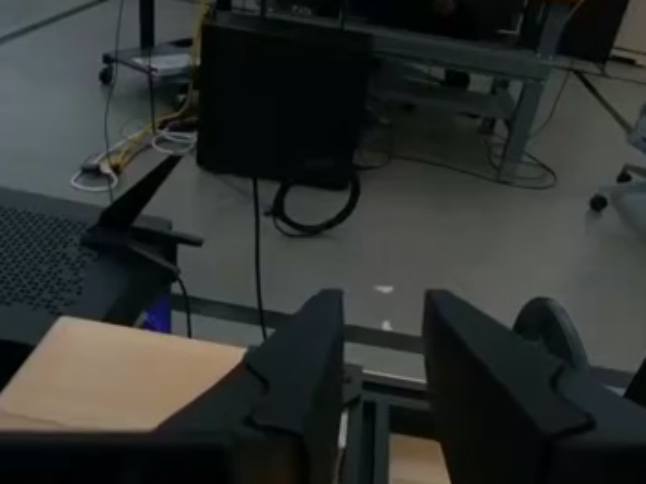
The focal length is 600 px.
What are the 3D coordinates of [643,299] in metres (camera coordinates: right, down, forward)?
(1.149, 0.207, 2.100)

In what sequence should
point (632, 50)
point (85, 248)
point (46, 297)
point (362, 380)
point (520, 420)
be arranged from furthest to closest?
point (632, 50)
point (85, 248)
point (46, 297)
point (362, 380)
point (520, 420)

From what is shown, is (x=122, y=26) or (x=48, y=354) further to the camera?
(x=122, y=26)

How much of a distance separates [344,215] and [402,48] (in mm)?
808

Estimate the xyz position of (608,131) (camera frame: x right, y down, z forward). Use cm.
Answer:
(174.8, -68.1, 355.7)

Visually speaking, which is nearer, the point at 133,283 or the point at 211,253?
the point at 133,283

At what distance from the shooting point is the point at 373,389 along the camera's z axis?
1.019ft

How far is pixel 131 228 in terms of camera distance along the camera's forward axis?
72.2 cm

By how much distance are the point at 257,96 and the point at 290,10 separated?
54.1 cm

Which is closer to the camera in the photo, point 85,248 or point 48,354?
point 48,354

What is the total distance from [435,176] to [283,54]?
3.091 ft

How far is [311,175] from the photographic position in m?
2.430

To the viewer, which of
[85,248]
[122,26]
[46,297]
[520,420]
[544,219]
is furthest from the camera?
[122,26]

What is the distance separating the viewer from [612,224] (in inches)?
100.84

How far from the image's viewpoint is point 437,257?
7.060 ft

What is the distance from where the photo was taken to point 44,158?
7.813 ft

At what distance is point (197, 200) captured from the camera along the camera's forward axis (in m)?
2.270

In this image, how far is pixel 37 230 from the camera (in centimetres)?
72.0

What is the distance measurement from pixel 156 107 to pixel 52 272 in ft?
7.972

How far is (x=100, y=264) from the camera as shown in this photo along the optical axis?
682 mm

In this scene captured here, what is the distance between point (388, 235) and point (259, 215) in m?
0.488

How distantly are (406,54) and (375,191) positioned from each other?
60.8cm

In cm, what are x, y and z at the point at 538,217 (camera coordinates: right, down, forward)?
(92.4, -10.7, 251.6)
